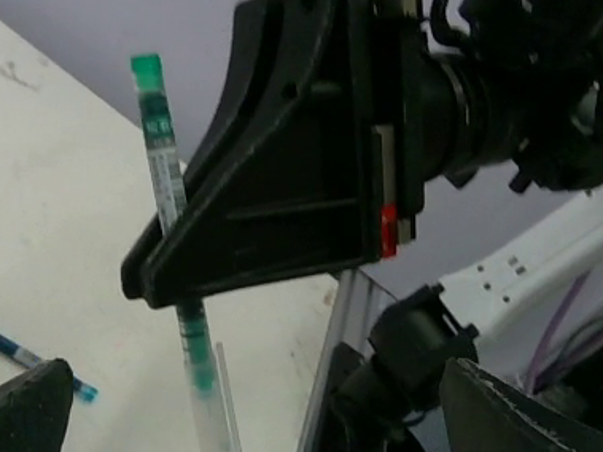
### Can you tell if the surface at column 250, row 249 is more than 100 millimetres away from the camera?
yes

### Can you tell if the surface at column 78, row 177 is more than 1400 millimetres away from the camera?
no

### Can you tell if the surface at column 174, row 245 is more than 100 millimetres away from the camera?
yes

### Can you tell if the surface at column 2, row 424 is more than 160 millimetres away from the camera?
no

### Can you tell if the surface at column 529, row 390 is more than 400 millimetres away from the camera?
yes

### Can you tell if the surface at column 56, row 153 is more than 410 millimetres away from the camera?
yes

